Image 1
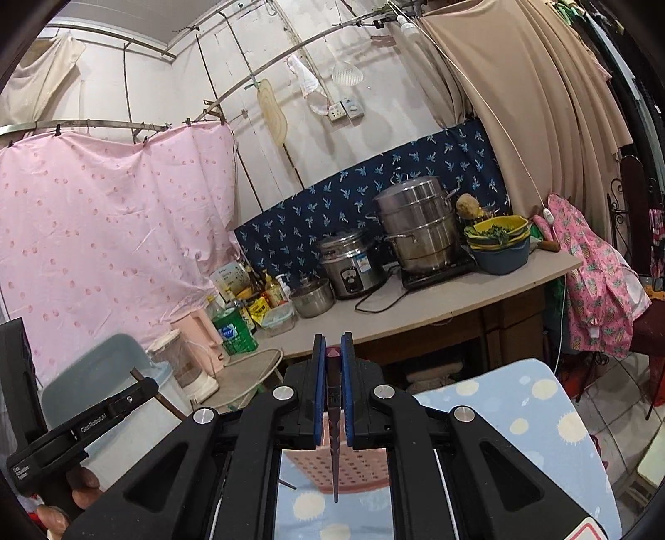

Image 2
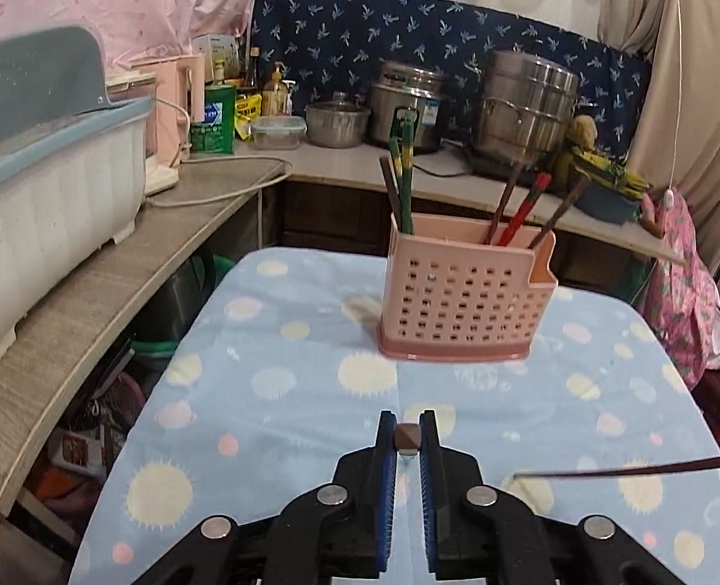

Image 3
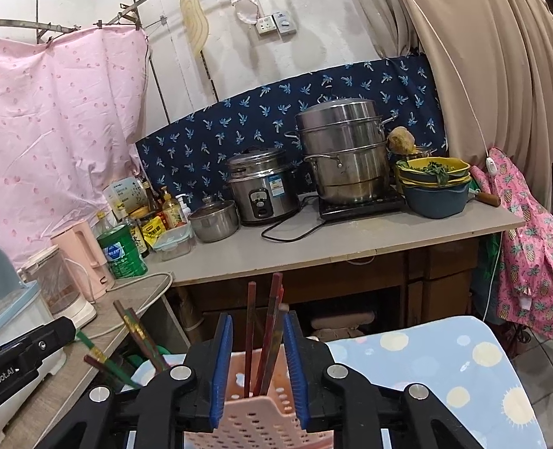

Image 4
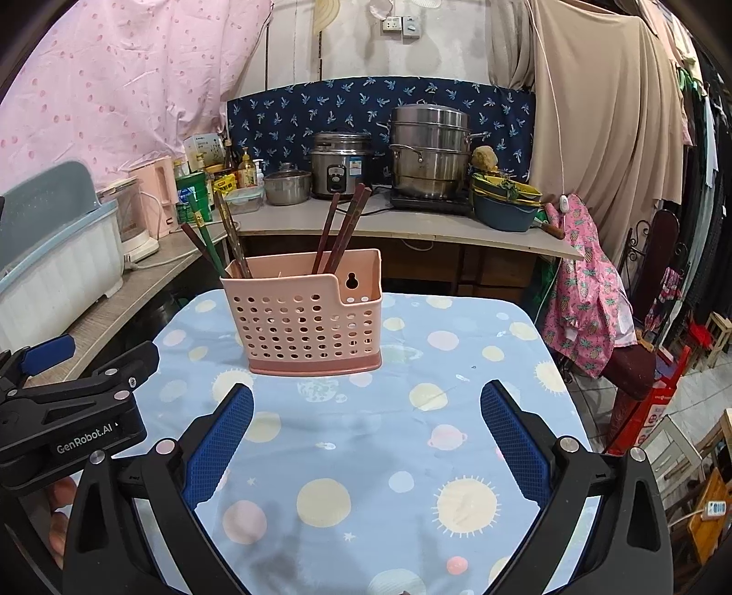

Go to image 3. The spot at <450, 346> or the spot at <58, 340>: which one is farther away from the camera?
The spot at <450, 346> is deeper.
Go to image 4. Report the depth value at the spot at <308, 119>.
It's 105.9 cm away.
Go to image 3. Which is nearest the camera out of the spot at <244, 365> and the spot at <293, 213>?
It's the spot at <244, 365>.
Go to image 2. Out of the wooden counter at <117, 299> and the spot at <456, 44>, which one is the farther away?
It would be the spot at <456, 44>.
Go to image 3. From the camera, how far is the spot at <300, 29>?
About 103.7 cm.
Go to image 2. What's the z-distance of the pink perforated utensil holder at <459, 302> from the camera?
Its depth is about 37.3 cm.
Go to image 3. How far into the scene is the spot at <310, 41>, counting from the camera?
Its depth is about 105.5 cm.
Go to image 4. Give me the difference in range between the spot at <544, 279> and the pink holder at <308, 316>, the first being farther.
It's 55.1 cm deeper.
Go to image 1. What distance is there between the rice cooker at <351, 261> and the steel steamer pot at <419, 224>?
approx 31.9 cm
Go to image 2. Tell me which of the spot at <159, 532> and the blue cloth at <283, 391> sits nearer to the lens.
Pretty sure it's the spot at <159, 532>.
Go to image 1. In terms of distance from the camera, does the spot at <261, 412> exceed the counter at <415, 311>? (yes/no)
No.
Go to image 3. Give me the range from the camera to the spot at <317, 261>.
Around 65.6 cm.
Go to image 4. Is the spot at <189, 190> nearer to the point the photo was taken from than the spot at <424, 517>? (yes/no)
No.
